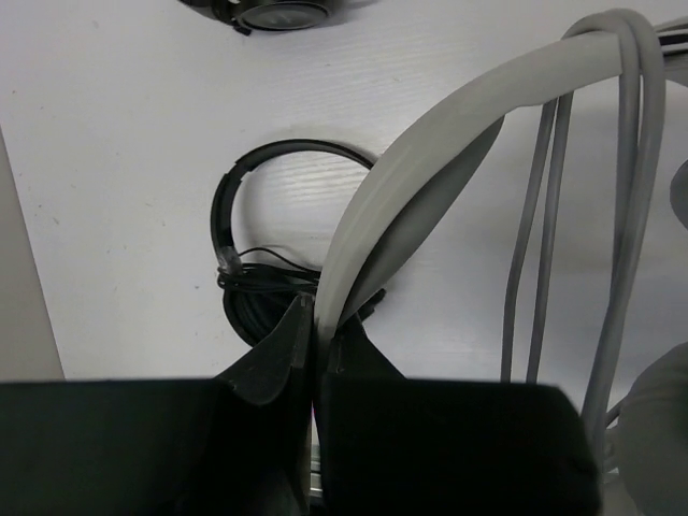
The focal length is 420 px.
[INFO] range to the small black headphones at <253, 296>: 32.2 cm
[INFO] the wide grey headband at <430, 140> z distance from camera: 9.6 cm
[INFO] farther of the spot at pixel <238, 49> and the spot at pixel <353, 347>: the spot at pixel <238, 49>
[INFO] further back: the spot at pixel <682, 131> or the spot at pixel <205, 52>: the spot at pixel <205, 52>
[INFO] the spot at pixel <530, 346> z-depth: 32.1 cm
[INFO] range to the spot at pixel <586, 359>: 31.4 cm
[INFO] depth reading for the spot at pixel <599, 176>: 28.7 cm
